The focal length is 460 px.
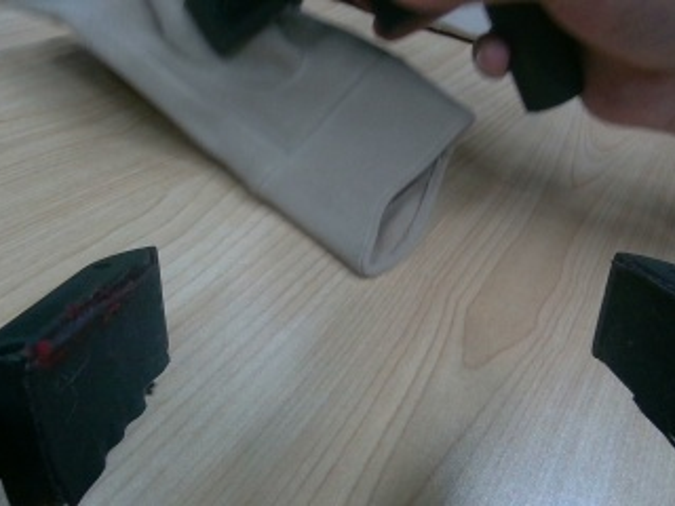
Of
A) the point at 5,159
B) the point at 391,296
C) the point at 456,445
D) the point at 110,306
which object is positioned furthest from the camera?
the point at 5,159

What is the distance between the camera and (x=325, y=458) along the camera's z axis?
0.119 m

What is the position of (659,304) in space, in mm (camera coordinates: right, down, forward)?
(51, 8, 73)

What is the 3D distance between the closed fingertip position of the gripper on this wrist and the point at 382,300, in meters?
0.048

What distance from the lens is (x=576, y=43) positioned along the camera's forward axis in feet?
0.502

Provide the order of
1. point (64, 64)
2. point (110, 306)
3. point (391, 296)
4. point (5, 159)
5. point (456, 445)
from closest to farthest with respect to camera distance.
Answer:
1. point (110, 306)
2. point (456, 445)
3. point (391, 296)
4. point (5, 159)
5. point (64, 64)

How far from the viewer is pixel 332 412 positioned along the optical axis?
12.9cm

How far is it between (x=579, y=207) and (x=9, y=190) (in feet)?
0.791

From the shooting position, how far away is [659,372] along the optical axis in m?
0.074

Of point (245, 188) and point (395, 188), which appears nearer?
point (395, 188)

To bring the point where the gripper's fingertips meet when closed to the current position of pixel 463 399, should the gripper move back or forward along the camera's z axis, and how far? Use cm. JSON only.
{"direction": "forward", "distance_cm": 2.4}

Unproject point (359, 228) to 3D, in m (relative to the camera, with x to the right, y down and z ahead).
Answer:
(0.008, -0.009, 0.164)

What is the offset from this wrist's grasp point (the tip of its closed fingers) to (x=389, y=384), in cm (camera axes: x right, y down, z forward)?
(0.5, 3.3, 2.4)

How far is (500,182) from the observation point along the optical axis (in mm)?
219

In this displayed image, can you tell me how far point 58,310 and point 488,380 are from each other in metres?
0.121

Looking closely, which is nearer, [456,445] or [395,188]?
[456,445]

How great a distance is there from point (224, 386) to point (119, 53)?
5.65 inches

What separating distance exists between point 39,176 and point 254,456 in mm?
142

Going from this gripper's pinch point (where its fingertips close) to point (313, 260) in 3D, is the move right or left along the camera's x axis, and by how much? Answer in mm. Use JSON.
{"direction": "left", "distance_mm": 19}

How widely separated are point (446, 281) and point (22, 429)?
13.8 cm

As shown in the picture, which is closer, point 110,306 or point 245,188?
point 110,306

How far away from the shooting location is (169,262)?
15.8cm

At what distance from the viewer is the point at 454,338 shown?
152 mm

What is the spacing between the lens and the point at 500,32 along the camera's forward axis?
0.160 metres

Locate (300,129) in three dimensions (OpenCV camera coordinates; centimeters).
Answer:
(-1.4, -4.9, 18.0)

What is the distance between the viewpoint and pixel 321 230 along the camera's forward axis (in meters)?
0.171

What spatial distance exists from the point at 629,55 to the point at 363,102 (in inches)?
3.51
